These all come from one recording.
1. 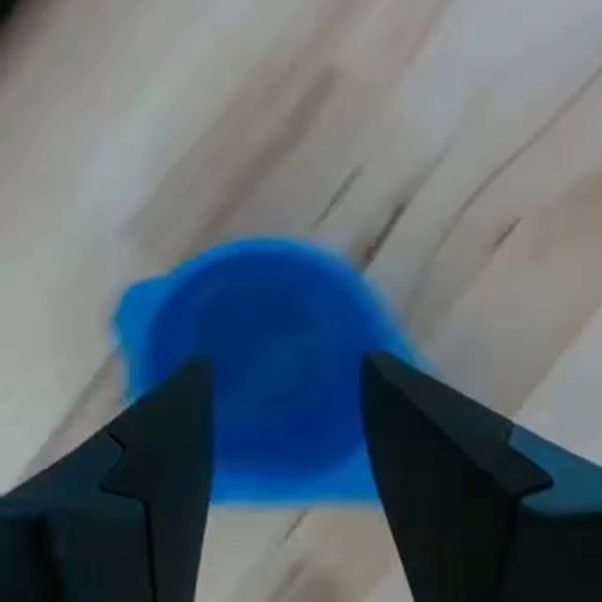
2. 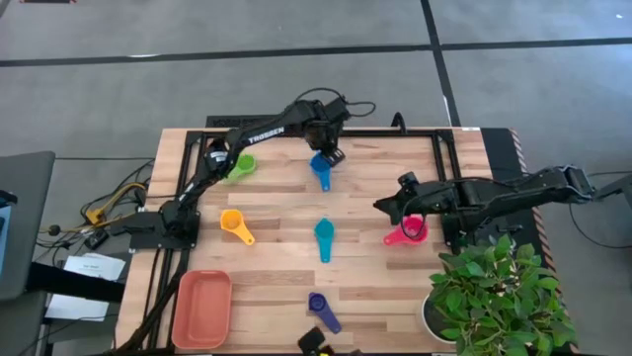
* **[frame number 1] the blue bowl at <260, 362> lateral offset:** left: 2 mm
